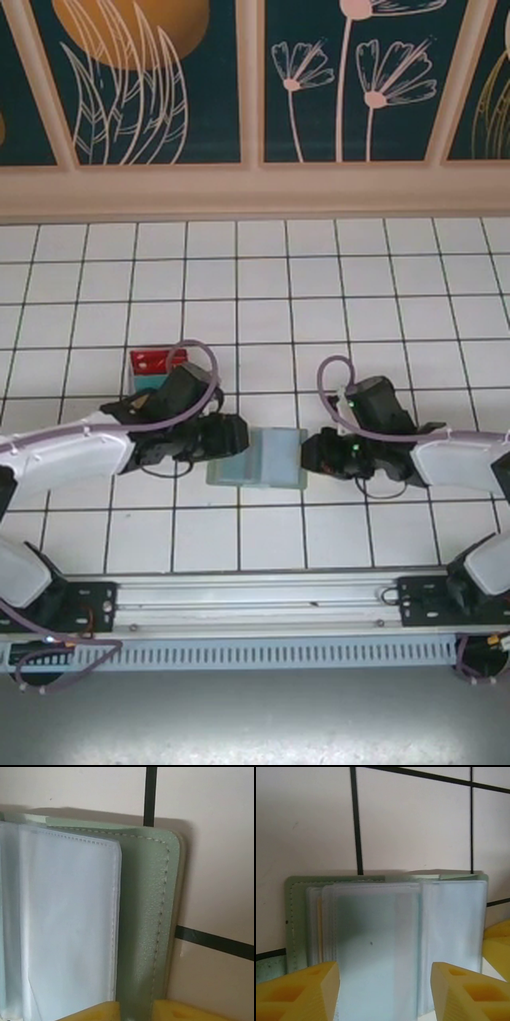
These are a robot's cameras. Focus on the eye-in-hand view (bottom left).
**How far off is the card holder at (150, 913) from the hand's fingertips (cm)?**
Around 3.4 cm to the card holder at (150, 913).

